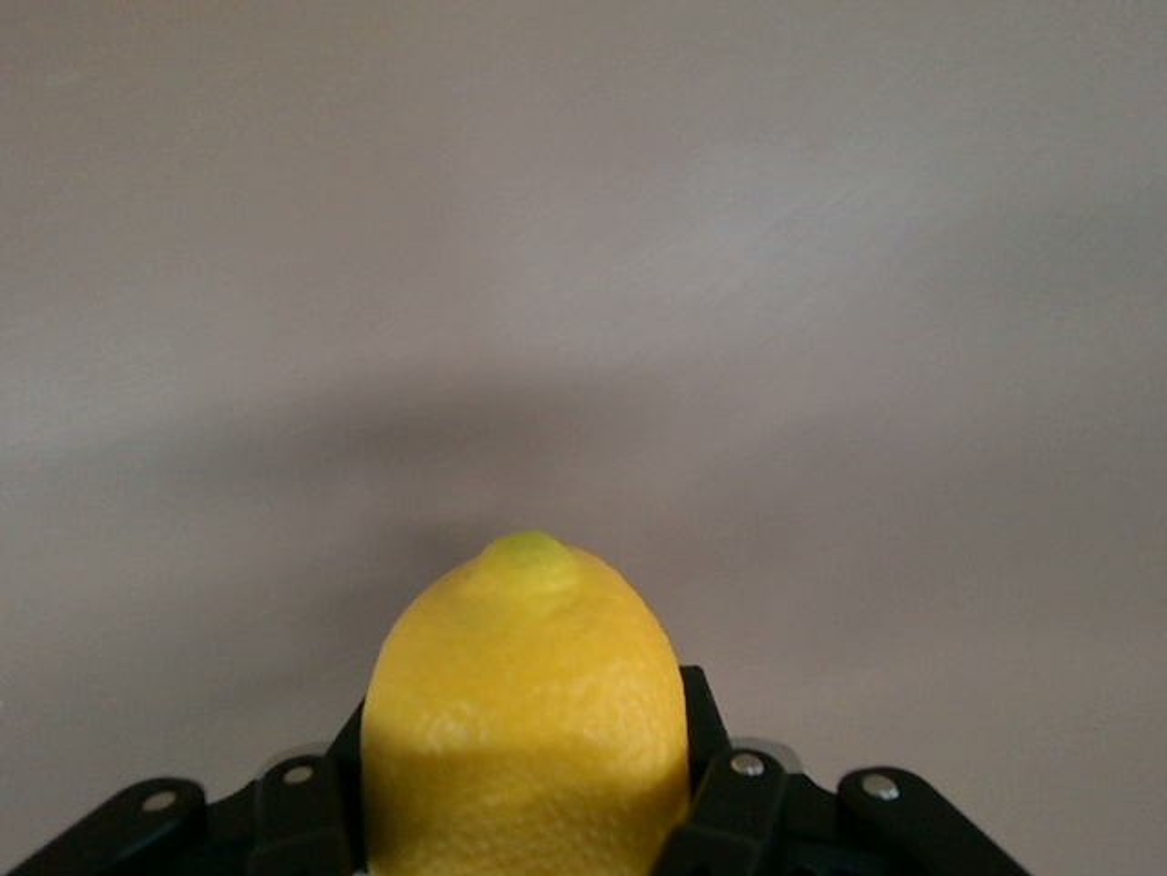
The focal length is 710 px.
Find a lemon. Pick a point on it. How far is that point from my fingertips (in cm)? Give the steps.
Where the fingertips would meet: at (541, 697), depth: about 16.4 cm
Lemon: at (524, 749), depth: about 11.1 cm
Ahead = object depth - fingertip depth = 11.1 - 16.4 = -5.3 cm
Right of the fingertips: about 0.1 cm
Down from the fingertips: about -1.1 cm
Total distance = sqrt(ahead^2 + right^2 + down^2) = sqrt((-5.3)^2 + 0.1^2 + (-1.1)^2) = 5.4 cm
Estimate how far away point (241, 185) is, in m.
0.224
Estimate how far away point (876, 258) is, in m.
0.227
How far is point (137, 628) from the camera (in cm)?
24.5
